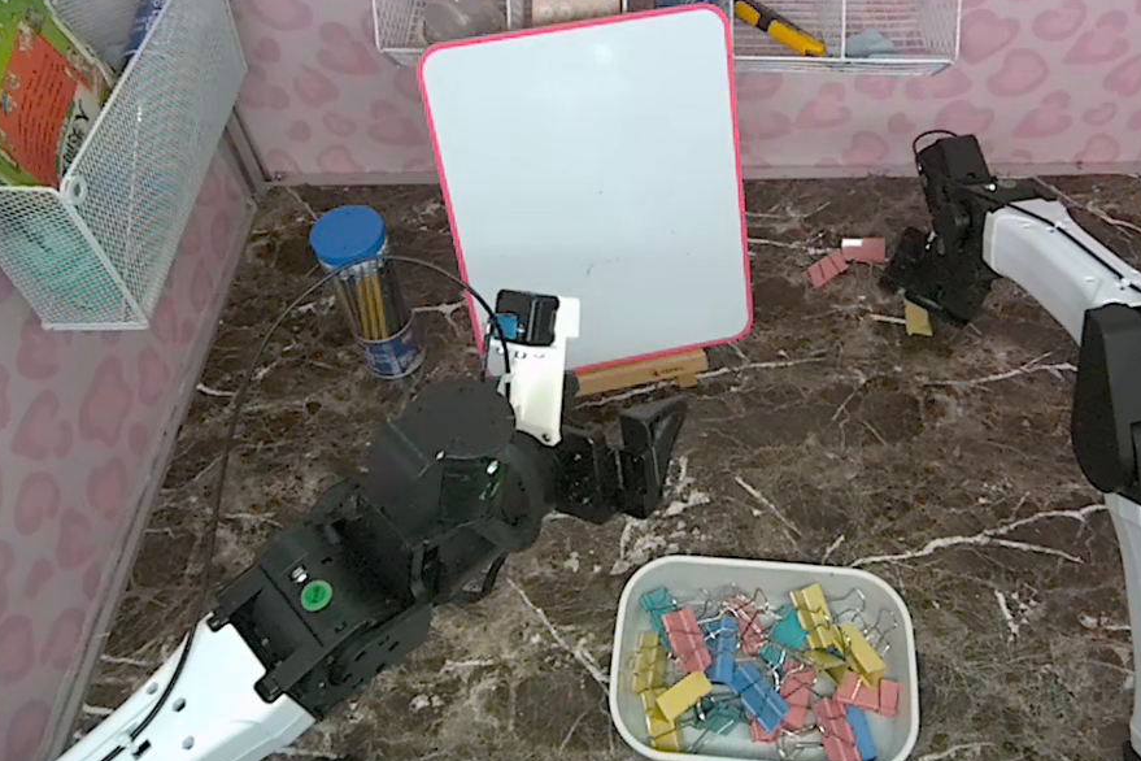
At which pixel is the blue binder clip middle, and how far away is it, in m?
(757, 694), 0.789 m
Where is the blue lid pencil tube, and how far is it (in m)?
(352, 242), 0.907 m
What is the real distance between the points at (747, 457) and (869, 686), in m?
0.253
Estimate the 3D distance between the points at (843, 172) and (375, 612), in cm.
91.1
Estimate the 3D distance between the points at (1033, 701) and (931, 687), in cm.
8.6
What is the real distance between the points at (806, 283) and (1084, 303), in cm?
45.9
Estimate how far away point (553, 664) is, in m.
0.857
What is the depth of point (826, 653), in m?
0.834
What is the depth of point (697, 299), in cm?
99.5
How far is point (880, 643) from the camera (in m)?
0.806
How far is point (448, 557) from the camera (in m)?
0.525
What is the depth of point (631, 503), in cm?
61.0
